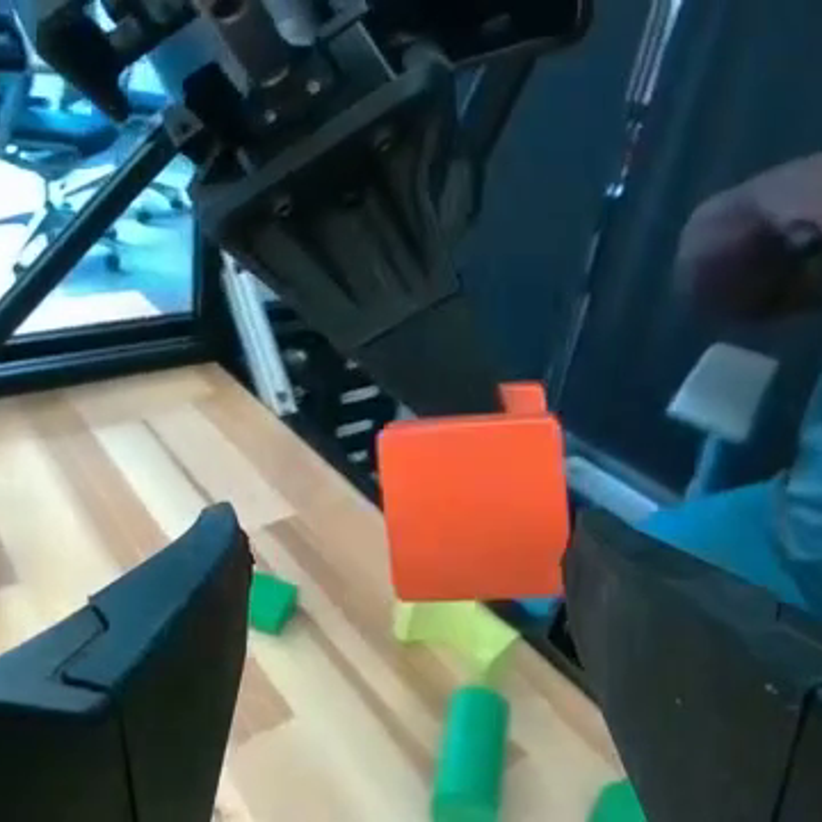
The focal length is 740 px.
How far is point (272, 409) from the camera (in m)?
0.617
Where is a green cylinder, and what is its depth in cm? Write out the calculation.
Position in the image: (473, 745)
Opposite edges: (442, 752), (503, 759)
Span in pixels = √((503 − 442)² + (759 − 752)²) = 61 px
True span ≈ 2.7 cm
Distance = focal length × true span ÷ span in pixels = 740 × 2.7 ÷ 61 = 32.8 cm
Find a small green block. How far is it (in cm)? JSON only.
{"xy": [270, 594], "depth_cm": 40.8}
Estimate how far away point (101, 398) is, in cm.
59.8
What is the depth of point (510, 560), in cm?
14.3
